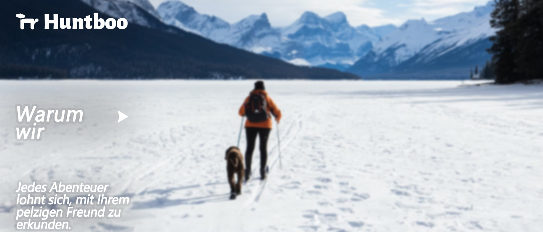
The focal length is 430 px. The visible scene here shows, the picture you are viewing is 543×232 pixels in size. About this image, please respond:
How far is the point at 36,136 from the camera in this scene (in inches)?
601

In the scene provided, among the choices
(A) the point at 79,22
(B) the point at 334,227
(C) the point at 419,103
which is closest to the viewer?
(B) the point at 334,227

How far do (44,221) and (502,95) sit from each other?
4055 cm

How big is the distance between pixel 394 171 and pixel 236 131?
8.47 m

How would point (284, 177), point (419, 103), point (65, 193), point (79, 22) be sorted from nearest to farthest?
point (65, 193) → point (284, 177) → point (79, 22) → point (419, 103)

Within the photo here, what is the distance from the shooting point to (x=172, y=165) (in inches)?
385

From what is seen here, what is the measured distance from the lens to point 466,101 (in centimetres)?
3362

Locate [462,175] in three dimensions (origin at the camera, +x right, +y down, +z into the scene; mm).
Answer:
(3852, 1191, 8602)

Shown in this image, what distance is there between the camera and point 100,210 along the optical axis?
635 cm

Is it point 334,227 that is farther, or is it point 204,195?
point 204,195

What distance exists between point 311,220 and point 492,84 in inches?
2398

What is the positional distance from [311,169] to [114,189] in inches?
161

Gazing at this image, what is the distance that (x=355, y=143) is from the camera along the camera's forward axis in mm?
13141

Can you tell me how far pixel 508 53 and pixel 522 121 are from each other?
42941 millimetres

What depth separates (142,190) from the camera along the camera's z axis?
24.7 feet

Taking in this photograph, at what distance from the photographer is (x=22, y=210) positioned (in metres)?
6.39

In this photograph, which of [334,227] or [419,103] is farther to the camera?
[419,103]

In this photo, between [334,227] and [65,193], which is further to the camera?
[65,193]

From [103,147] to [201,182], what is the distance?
5.58 metres

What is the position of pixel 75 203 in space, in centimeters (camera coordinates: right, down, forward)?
(-306, 137, 666)

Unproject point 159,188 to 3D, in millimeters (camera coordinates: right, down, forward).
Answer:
(-2022, 1297, 7680)

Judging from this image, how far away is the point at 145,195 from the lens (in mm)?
7176

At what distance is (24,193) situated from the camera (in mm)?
7289
